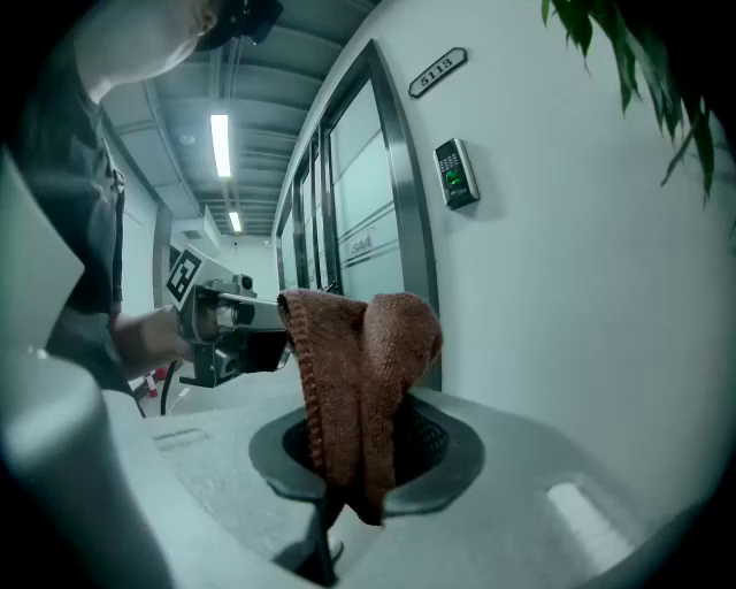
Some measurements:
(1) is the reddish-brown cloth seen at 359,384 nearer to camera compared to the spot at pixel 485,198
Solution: yep
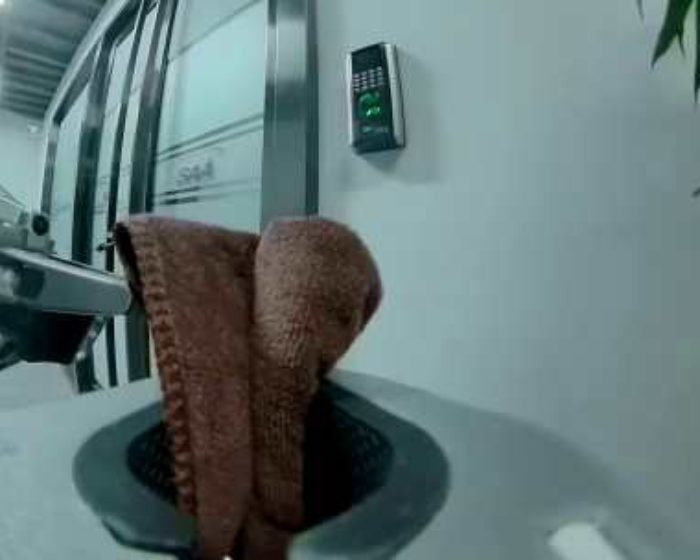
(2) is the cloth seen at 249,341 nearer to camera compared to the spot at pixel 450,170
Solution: yep
